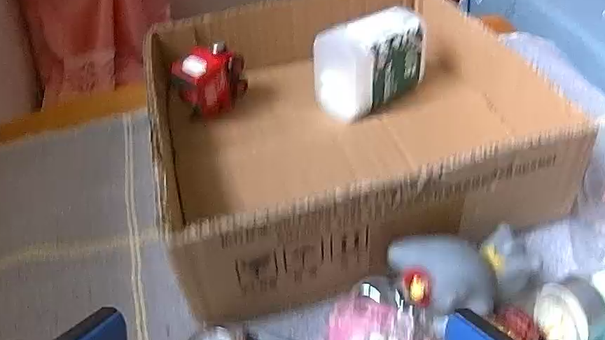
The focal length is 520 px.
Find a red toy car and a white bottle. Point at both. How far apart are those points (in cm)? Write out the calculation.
Red toy car: at (208, 79), depth ≈ 36.9 cm
White bottle: at (367, 60), depth ≈ 35.5 cm
Gap across the image ≈ 11.4 cm
Depth gap = 36.9 - 35.5 = 1.4 cm
Straight-line distance = √(gap across the image² + depth gap²) = √(11.4² + 1.4²) = 11.5 cm
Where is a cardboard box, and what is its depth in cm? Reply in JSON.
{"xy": [247, 180], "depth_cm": 34.0}
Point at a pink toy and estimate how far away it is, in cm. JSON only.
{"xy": [371, 331], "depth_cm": 24.3}
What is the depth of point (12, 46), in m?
0.717
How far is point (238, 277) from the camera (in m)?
0.253
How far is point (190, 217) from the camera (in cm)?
31.8
